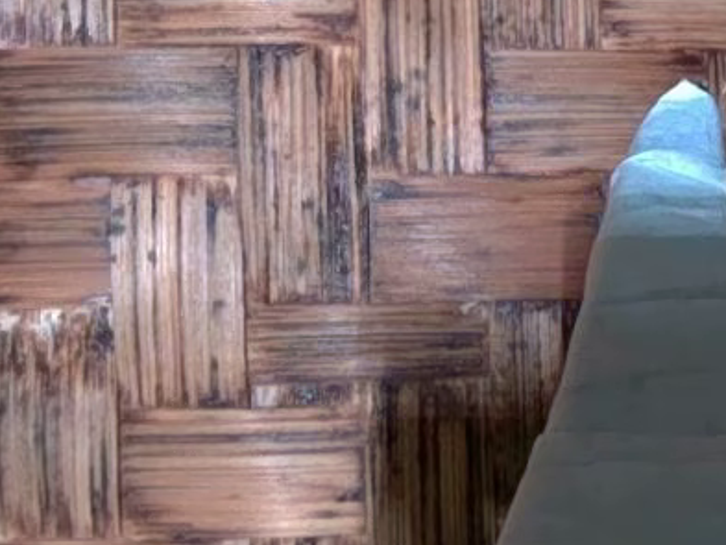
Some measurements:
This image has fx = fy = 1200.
depth of the lid at 200,111: 0.127 m
pixel 455,4 camera depth: 0.127 m
depth of pixel 396,67: 0.127 m
depth of pixel 196,446: 0.126 m
